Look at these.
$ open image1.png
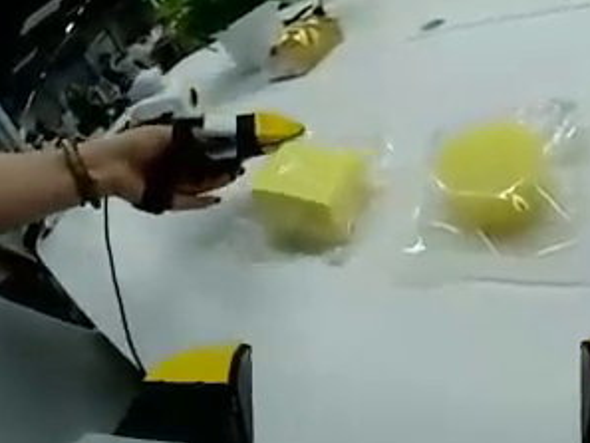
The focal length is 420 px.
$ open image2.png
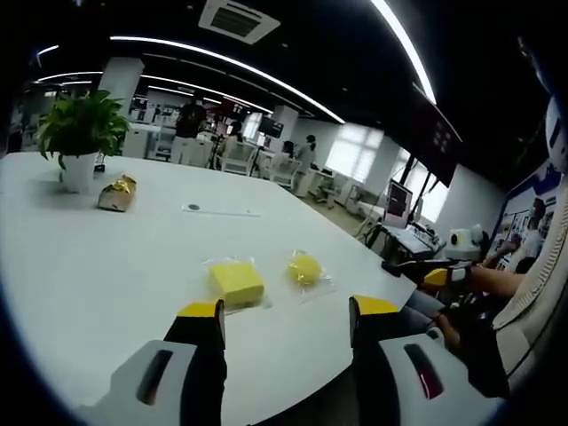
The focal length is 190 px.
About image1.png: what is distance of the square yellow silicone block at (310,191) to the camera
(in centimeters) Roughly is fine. 36
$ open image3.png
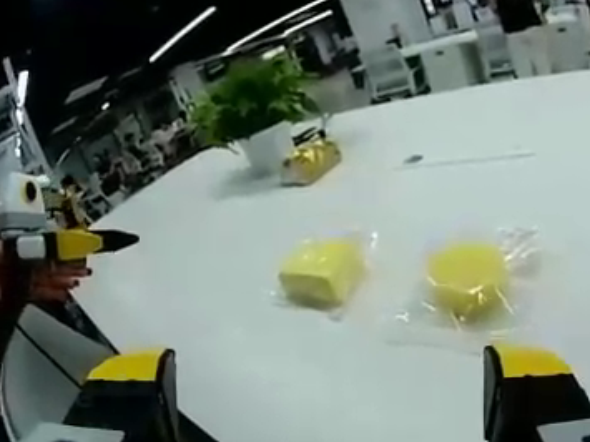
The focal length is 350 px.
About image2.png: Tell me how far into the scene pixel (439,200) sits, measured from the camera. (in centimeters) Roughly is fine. 334
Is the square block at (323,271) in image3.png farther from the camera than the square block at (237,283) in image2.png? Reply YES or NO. YES
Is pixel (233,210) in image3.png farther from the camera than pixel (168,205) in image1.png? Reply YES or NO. YES
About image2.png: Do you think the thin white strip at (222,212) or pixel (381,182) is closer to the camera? thin white strip at (222,212)
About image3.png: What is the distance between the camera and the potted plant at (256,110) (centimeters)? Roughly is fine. 90
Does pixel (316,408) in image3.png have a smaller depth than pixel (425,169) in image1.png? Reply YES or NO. YES
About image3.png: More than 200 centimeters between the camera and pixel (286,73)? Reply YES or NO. NO
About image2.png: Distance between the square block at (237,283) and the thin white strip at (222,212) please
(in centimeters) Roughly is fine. 38
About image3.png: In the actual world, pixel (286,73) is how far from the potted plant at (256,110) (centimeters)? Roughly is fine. 14
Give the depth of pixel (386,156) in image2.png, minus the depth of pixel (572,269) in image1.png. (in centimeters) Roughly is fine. 427
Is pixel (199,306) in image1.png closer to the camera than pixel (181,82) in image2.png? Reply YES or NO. YES
